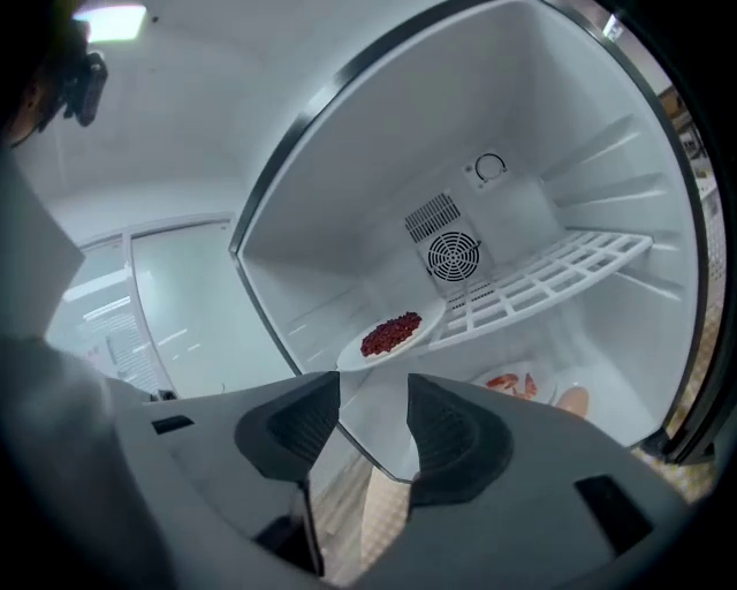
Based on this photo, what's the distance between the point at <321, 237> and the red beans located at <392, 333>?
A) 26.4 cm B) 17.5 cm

B) 17.5 cm

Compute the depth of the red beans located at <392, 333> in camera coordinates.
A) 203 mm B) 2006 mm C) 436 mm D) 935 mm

A) 203 mm

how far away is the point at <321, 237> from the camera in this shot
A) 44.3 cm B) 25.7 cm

B) 25.7 cm

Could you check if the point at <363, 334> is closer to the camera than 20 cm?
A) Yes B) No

B) No

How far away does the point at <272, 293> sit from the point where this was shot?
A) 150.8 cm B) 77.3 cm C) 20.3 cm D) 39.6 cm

C) 20.3 cm

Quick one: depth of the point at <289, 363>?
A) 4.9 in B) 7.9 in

B) 7.9 in

